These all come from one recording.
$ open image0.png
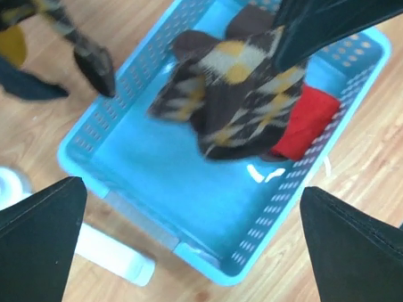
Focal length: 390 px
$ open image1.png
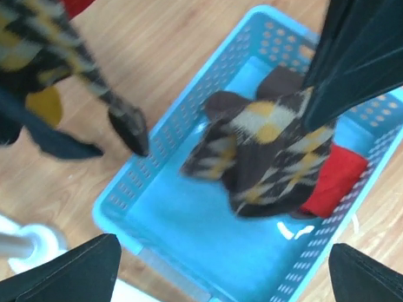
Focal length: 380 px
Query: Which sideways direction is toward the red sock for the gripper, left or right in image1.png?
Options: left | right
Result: right
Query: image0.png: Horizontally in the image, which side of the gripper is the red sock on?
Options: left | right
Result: right
